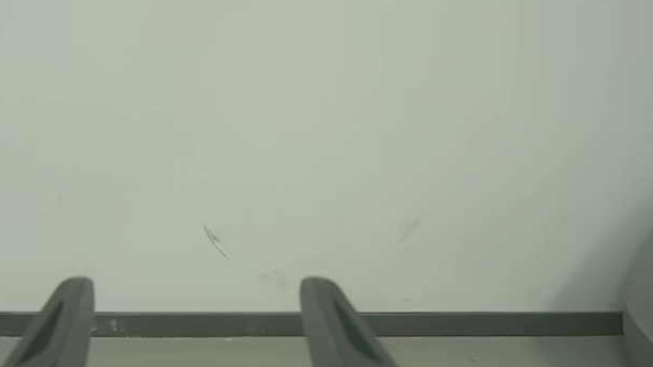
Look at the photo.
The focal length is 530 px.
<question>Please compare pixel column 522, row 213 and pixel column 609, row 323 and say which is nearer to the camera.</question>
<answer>Pixel column 522, row 213.</answer>
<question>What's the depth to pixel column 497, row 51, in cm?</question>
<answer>60.6 cm.</answer>
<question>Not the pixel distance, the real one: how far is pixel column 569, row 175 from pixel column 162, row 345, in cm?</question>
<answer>56.8 cm.</answer>
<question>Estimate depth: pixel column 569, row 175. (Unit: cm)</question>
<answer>70.1 cm.</answer>
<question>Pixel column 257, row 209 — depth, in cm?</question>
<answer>65.8 cm.</answer>
